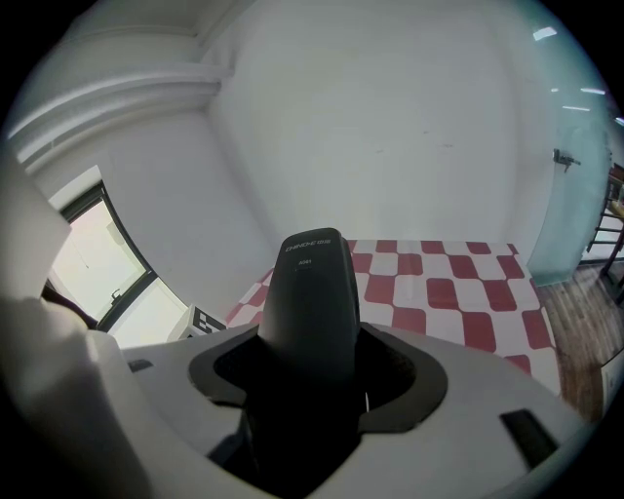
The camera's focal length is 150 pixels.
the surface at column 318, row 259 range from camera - 4 in
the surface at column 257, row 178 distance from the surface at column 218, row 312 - 50 in
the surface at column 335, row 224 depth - 45 in
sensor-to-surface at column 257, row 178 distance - 46 in
